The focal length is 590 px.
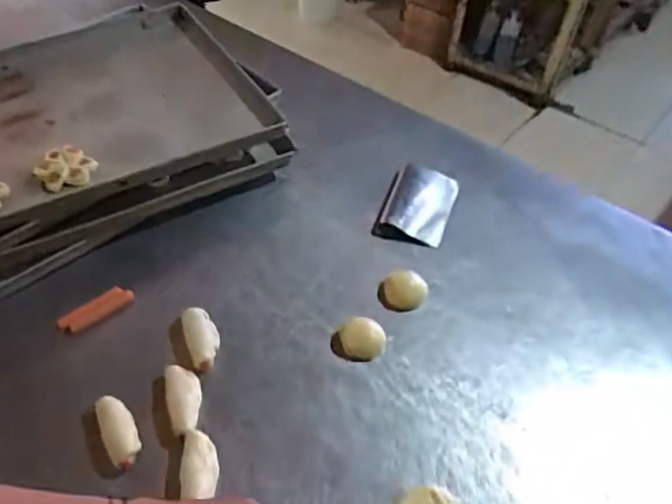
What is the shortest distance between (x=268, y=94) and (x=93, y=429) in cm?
62.2

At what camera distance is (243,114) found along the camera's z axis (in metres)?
0.923

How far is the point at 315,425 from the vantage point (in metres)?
0.706

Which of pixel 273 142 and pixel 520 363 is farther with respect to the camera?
pixel 273 142

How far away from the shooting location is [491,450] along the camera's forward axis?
718 millimetres

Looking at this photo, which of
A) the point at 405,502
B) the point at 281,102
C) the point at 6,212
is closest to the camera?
the point at 405,502

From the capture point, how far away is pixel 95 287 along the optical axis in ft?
2.716

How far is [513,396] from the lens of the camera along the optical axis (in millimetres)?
764

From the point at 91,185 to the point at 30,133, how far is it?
0.584ft

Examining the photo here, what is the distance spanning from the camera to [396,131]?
1070 mm

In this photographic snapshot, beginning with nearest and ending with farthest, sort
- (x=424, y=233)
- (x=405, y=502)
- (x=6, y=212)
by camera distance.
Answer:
(x=405, y=502), (x=6, y=212), (x=424, y=233)

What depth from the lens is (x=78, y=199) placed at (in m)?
0.797

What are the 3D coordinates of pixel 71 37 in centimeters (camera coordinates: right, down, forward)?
(-52.3, -42.5, 112.1)

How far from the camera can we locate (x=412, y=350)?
79.6 cm

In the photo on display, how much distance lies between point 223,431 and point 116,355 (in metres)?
0.219

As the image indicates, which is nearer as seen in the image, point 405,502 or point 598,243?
point 405,502

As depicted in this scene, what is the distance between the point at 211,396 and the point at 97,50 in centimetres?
74.4

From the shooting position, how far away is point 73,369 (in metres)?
0.784

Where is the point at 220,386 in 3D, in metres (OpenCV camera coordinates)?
(-0.147, 0.171, 0.730)

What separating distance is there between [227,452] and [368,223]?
43.4 cm

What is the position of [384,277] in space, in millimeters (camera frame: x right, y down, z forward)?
(68, 37, 867)

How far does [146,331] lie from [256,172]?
0.306 metres

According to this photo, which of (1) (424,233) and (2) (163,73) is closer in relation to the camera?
(1) (424,233)
